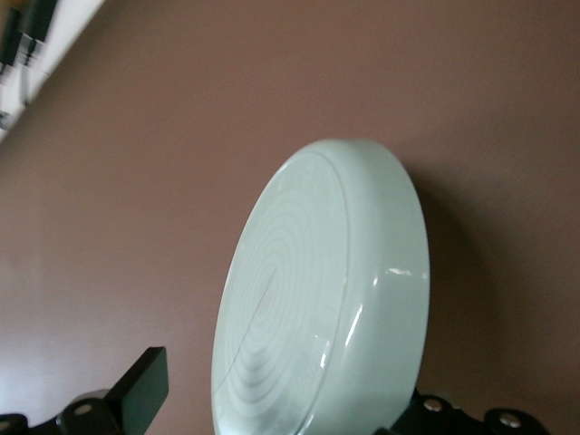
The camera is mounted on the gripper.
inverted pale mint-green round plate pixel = (316, 299)
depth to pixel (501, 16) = 7.5 inches
